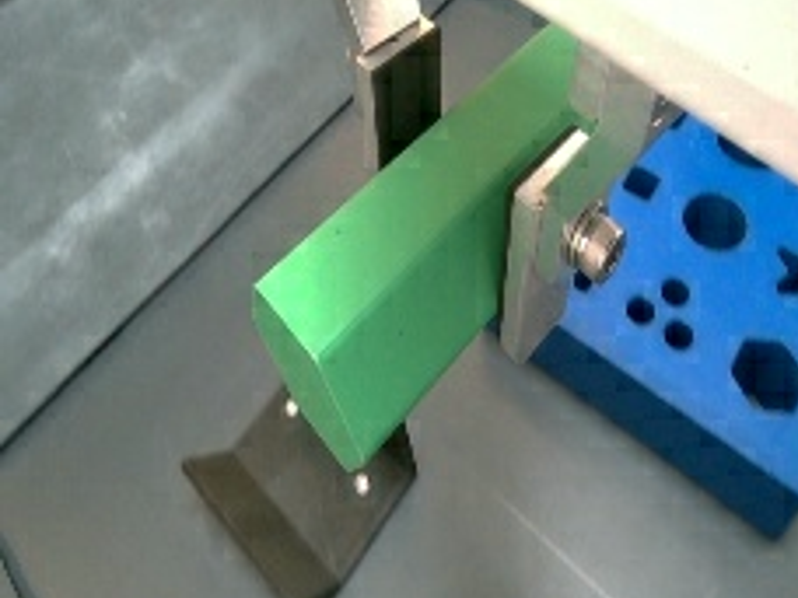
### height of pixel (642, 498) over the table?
0.0 cm

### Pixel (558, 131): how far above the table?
26.3 cm

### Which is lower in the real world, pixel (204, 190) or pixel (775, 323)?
pixel (204, 190)

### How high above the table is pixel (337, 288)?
27.0 cm

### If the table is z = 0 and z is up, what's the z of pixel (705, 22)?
31.6 cm

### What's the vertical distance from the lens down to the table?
35.1 cm

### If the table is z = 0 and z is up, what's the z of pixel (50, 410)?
0.0 cm

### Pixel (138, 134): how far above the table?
6.7 cm

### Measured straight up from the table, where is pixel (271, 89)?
3.9 cm

